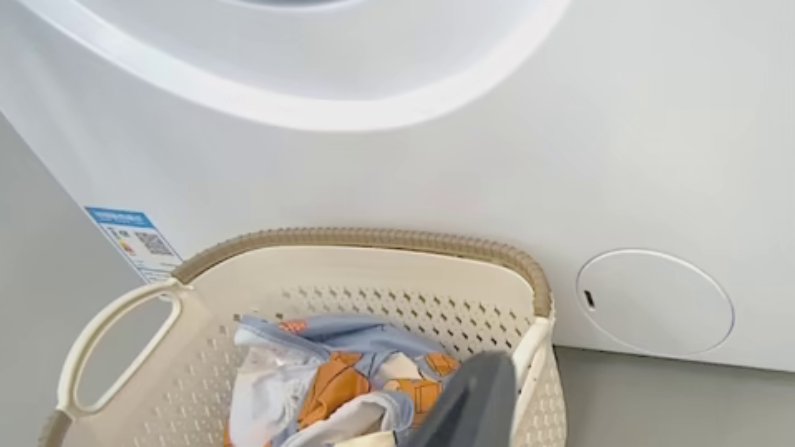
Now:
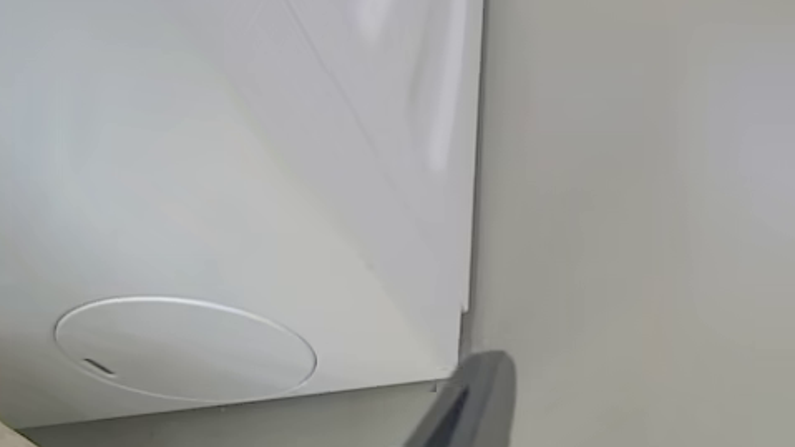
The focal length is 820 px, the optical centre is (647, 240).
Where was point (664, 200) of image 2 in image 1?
out of view
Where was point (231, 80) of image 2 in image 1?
out of view
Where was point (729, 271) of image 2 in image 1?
out of view
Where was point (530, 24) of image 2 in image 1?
out of view
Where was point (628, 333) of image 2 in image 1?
out of view
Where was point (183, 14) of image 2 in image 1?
out of view
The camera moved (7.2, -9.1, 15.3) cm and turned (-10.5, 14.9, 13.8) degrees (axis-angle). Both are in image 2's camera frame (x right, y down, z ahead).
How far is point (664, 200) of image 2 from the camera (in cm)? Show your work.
Match in image 1: out of view, so can't triangulate
Depth: about 48.4 cm
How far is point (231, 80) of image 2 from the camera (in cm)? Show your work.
Match in image 1: out of view, so can't triangulate
Depth: about 23.7 cm
